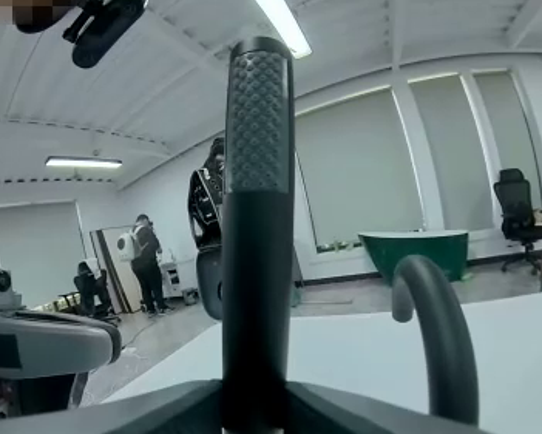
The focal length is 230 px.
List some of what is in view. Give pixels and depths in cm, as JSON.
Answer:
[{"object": "wand", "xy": [258, 227], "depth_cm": 8.9}]

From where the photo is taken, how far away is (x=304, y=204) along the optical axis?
11.482ft

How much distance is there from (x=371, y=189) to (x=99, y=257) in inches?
191.95

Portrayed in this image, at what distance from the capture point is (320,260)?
3414mm

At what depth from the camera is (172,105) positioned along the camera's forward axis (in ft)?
9.82

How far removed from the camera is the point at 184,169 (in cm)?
410.3

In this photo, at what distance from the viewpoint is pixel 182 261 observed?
154.32 inches

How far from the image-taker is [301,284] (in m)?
3.46

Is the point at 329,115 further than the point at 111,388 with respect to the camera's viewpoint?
Yes

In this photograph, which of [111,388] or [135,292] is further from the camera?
[135,292]

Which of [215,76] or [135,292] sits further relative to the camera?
[135,292]

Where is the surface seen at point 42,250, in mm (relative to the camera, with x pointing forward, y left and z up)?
(3191, 4260, -432)

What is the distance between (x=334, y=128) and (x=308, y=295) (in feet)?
7.89

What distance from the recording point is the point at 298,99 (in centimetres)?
346.3

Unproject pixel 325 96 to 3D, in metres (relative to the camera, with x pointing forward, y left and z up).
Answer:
(3.338, -0.796, 1.782)

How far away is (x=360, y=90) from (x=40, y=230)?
5.89 meters

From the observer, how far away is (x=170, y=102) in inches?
114.73

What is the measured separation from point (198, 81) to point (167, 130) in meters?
1.16
